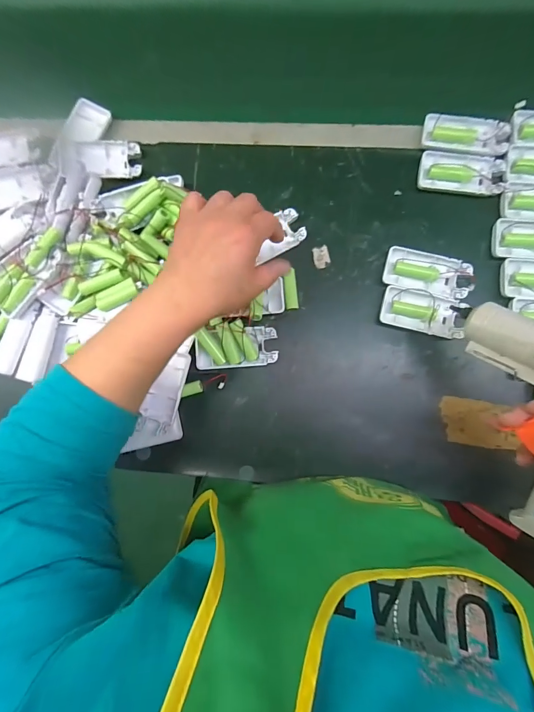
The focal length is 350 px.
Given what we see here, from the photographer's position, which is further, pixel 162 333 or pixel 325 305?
pixel 325 305

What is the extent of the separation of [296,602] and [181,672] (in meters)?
0.074

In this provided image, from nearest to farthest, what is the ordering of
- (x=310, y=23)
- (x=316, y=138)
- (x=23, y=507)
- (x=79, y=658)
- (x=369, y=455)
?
(x=79, y=658) < (x=23, y=507) < (x=369, y=455) < (x=316, y=138) < (x=310, y=23)

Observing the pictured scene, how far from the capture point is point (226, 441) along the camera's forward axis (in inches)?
16.03

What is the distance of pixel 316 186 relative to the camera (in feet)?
1.413

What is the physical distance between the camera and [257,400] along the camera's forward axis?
410mm

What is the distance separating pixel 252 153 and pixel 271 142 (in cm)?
2.8

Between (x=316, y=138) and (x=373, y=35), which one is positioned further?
(x=373, y=35)

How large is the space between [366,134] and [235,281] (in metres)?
0.305

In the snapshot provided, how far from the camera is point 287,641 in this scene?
0.569ft

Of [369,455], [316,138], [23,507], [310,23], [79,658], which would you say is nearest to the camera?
[79,658]

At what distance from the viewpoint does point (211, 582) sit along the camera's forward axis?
17.0cm

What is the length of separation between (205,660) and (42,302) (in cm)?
40.2

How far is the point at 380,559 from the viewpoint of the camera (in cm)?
24.4

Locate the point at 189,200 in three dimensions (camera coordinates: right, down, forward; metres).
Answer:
(-0.069, -0.138, 0.307)

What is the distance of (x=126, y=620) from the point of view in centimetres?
18.5

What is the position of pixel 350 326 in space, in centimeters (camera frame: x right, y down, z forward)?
(9.8, -3.5, 40.4)

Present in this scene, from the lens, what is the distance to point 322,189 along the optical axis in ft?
1.412

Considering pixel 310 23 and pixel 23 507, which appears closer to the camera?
pixel 23 507

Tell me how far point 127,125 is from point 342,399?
17.36 inches

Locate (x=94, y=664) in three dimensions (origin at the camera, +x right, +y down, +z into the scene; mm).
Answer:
(-83, 148, 166)

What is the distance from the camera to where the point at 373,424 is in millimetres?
385

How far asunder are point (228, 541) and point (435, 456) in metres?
0.274
